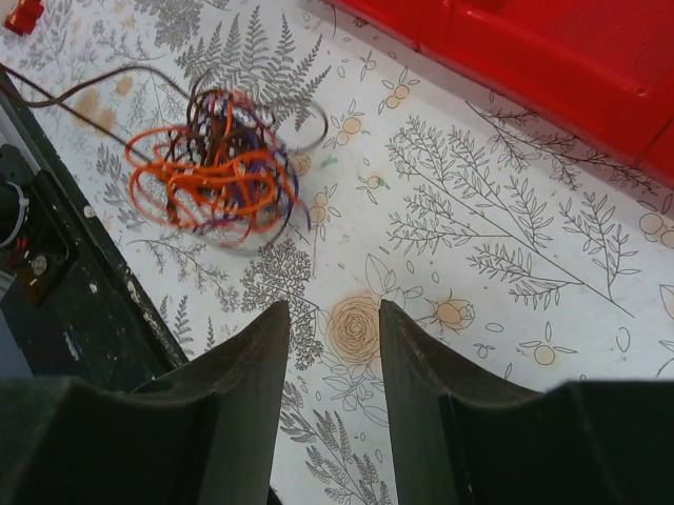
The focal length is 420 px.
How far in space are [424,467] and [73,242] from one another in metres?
0.406

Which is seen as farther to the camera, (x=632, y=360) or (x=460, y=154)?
(x=460, y=154)

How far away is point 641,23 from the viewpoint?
20.0cm

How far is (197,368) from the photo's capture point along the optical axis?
8.5 centimetres

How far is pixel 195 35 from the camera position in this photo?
34.6cm

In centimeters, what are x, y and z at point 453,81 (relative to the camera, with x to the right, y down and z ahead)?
(6.8, -10.2, 23.9)

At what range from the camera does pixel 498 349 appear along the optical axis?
0.676 ft

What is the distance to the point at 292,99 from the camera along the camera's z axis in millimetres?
290

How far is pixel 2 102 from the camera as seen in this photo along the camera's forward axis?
1.567ft

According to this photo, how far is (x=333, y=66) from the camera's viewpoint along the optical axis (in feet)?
0.914

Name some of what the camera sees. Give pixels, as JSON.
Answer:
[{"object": "brown wire", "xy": [63, 95]}]

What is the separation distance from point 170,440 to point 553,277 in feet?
0.645

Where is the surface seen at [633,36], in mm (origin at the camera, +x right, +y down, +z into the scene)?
(145, -108, 201)

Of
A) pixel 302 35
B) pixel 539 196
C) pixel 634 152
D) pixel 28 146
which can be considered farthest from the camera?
pixel 28 146

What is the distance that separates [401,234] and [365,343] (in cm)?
6.6

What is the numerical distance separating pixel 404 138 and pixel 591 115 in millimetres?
100

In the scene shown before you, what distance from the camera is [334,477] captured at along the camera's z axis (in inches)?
9.16

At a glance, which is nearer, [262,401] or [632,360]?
[262,401]
